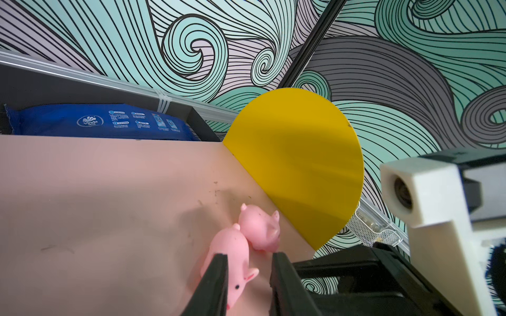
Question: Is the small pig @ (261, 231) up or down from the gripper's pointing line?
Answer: The gripper should go down.

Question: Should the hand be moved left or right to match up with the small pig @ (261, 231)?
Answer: I'm going with right.

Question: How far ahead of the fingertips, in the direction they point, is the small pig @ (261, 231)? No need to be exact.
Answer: About 6 cm.

